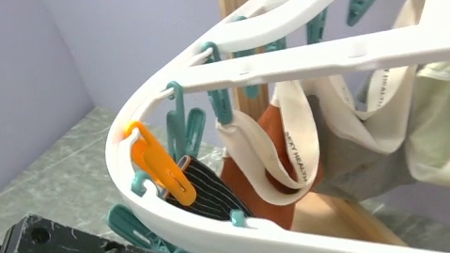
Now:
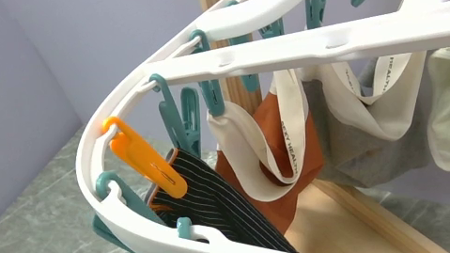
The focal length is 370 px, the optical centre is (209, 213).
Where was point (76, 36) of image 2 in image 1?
[98, 20]
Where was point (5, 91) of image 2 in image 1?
[23, 66]
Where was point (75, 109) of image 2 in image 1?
[89, 92]
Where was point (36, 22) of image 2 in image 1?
[60, 2]
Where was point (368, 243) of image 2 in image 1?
hidden
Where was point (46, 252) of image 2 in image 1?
hidden
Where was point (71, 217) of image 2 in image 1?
[73, 195]
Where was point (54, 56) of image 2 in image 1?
[74, 38]
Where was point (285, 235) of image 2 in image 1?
hidden
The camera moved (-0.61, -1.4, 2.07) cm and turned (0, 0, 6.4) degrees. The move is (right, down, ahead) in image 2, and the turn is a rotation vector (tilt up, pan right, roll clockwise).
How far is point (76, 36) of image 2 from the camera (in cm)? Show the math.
In image 1: (98, 20)
Lens distortion: small
With the camera's turn undone = (98, 20) rotated by (0, 0, -6.4) degrees = (77, 34)
Parallax in y = 34 − 36 = -2 px, too small to triangulate
Depth ≈ 74.8 cm
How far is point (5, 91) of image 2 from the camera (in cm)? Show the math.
In image 1: (23, 66)
Lens distortion: small
With the camera's turn undone = (23, 66) rotated by (0, 0, -6.4) degrees = (8, 88)
Parallax in x = 8 − 5 = 3 px, too small to triangulate
Depth ≈ 82.6 cm
